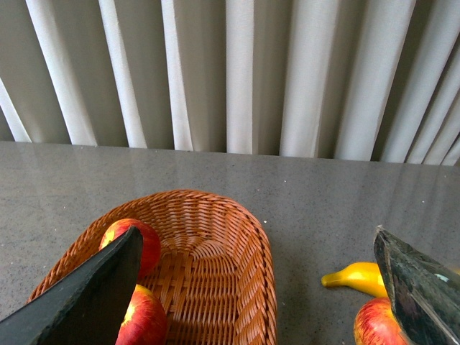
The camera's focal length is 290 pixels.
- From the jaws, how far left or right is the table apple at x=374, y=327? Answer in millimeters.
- Right: 130 millimetres
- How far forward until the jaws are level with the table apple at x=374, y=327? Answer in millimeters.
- 86 millimetres
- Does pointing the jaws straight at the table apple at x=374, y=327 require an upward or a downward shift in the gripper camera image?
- Down
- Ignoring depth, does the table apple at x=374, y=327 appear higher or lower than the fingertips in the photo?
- Lower
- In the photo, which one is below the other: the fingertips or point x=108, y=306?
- Point x=108, y=306
